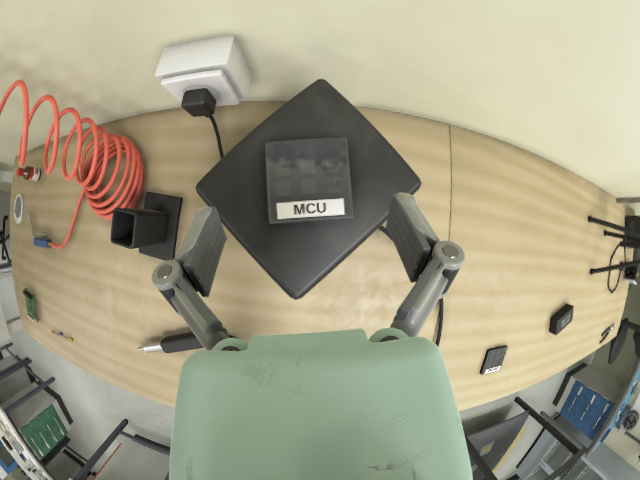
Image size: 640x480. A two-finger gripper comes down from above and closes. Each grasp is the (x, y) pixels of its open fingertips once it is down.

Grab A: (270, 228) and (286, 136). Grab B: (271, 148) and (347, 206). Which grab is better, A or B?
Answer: A

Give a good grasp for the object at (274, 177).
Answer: [[257, 184], [359, 178]]

